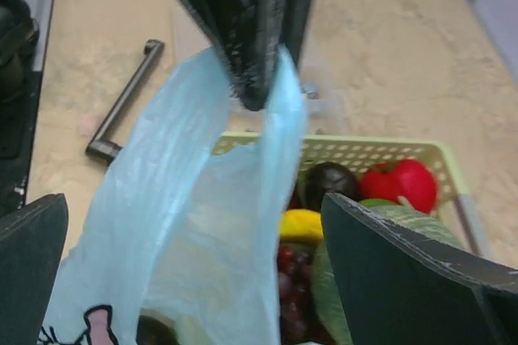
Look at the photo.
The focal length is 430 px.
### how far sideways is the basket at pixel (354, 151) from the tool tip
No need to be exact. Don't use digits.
Right seventeen centimetres.

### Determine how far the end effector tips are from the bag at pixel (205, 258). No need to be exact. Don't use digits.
Six centimetres.

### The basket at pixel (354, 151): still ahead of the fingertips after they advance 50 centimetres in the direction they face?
No.

